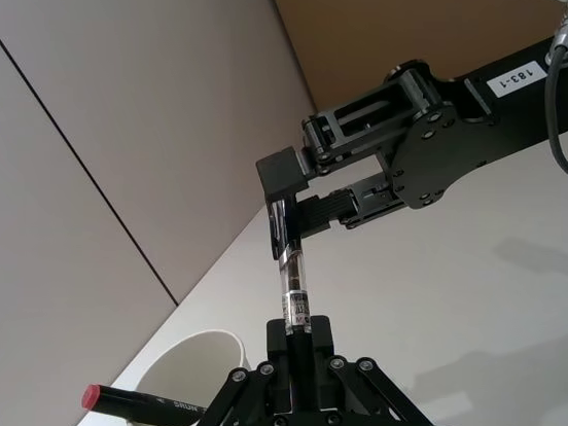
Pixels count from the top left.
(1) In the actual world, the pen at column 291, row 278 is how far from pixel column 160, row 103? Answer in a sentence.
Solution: Measured point to point, the pen at column 291, row 278 and pixel column 160, row 103 are 50.2 cm apart.
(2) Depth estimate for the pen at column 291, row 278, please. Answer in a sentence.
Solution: In camera coordinates, the pen at column 291, row 278 has a depth of 17.1 cm.
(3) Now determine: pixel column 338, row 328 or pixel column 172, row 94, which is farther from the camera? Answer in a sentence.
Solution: Of pixel column 338, row 328 and pixel column 172, row 94, the more remote from the camera is pixel column 172, row 94.
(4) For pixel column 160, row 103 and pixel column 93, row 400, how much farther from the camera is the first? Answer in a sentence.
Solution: Relative to pixel column 93, row 400, pixel column 160, row 103 is further back by 34.8 cm.
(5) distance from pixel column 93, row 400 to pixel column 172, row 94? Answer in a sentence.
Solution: Pixel column 172, row 94 lies at a distance from pixel column 93, row 400 of about 47.8 cm.
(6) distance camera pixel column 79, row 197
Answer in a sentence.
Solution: The distance from the camera to pixel column 79, row 197 is 48.7 cm.
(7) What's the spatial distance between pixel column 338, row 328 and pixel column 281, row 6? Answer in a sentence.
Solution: Taking depth into account, pixel column 338, row 328 and pixel column 281, row 6 are 66.4 cm apart.
